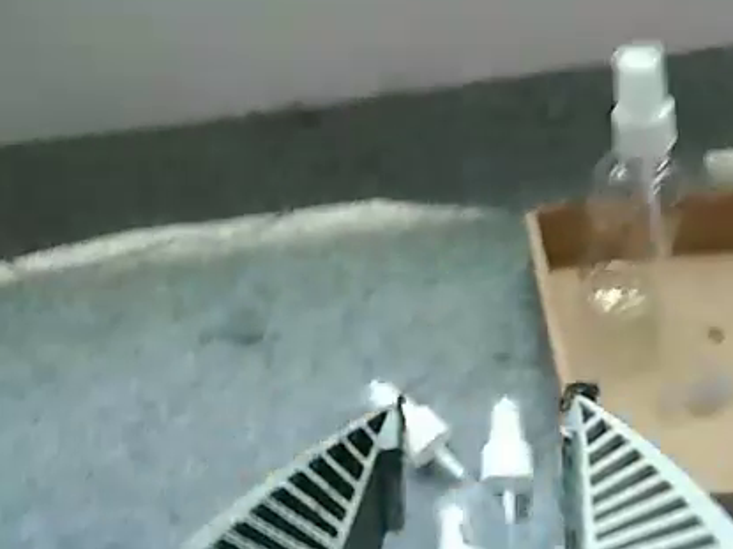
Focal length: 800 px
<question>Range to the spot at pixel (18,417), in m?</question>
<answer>The depth is 0.400 meters.</answer>
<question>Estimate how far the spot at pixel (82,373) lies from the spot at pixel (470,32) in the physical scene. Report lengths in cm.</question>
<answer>My estimate is 29.2 centimeters.</answer>
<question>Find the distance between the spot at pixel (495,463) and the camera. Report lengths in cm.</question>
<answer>Around 32.7 centimeters.</answer>
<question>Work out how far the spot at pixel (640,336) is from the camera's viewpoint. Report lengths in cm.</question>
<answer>Looks like 37.3 centimeters.</answer>
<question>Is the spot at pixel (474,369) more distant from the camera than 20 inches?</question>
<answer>no</answer>
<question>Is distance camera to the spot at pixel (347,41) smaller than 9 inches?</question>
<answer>no</answer>
